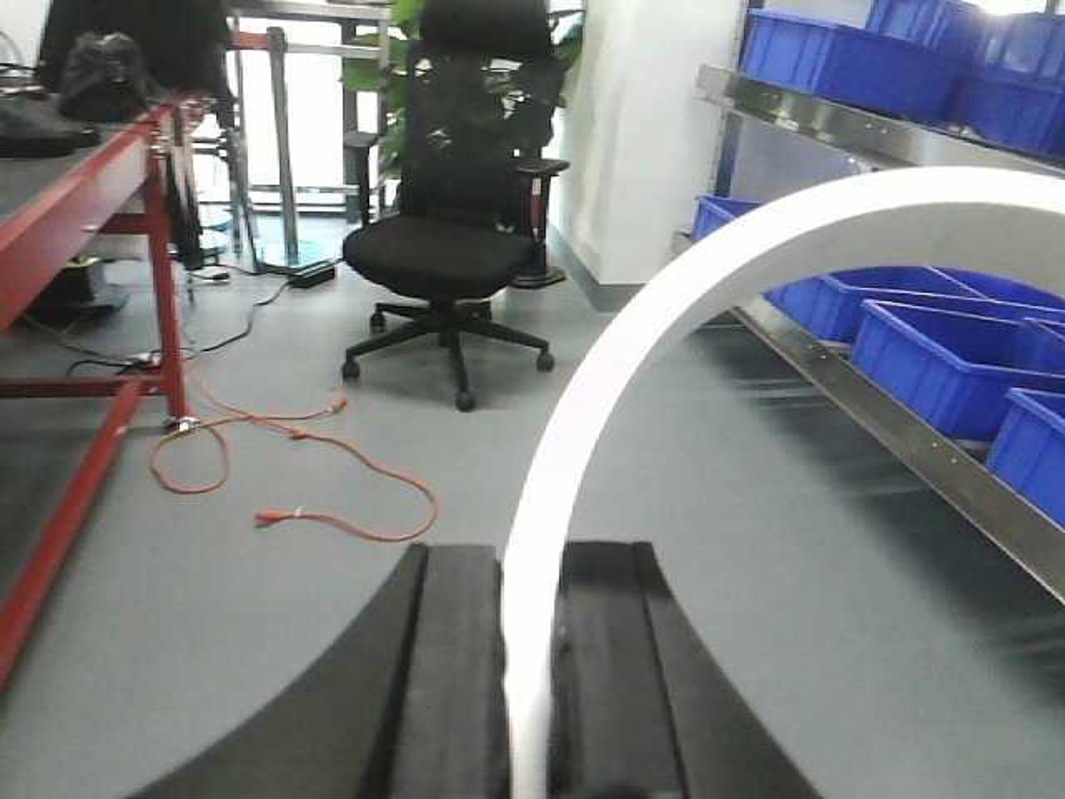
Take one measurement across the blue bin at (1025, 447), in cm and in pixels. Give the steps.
Physical span ≈ 18.3 cm
Edge pixels: (1025, 390), (1025, 496)
Span in pixels = 496 - 390 = 106 px
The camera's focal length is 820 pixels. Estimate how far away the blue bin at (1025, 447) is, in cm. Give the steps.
Distance = focal length * physical span / span in pixels = 820 * 18.3 / 106 = 141.6 cm
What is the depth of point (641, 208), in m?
2.837
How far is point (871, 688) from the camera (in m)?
1.506
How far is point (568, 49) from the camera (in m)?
3.120
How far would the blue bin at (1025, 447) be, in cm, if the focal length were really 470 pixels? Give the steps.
Distance = focal length * physical span / span in pixels = 470 * 18.3 / 106 = 81.1 cm
